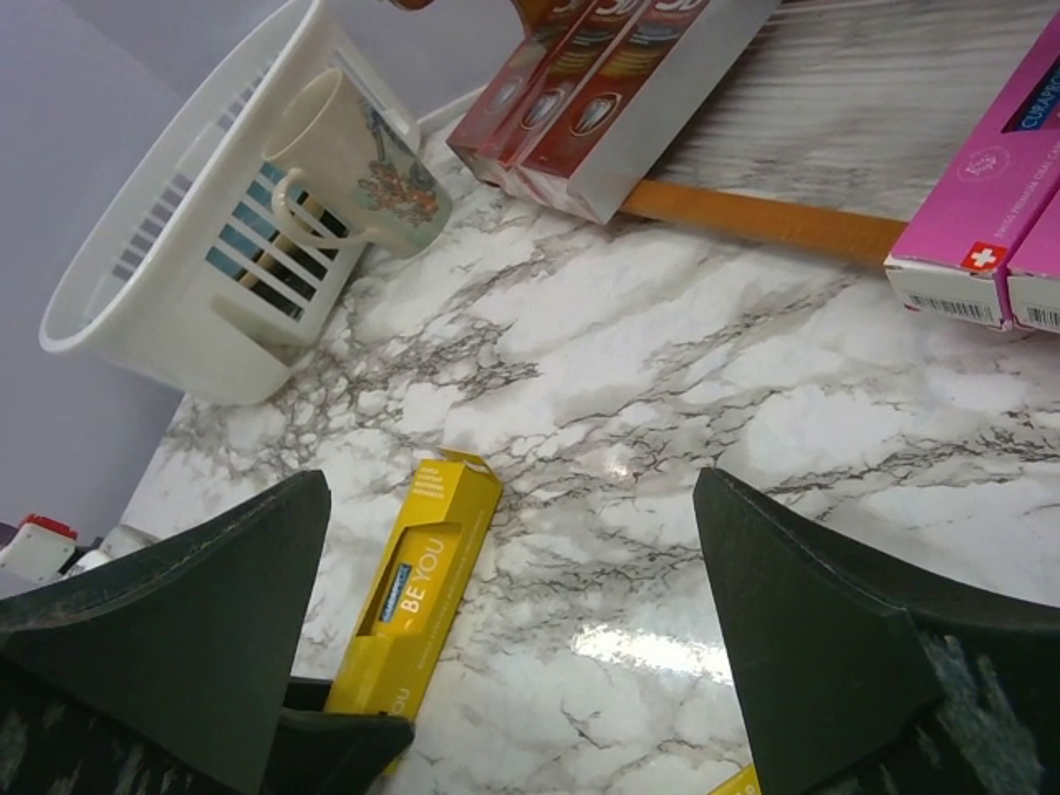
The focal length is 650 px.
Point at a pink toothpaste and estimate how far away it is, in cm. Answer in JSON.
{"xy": [948, 264], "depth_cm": 21.7}
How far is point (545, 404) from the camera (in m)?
0.388
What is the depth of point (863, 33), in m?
0.375
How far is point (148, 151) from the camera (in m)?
0.783
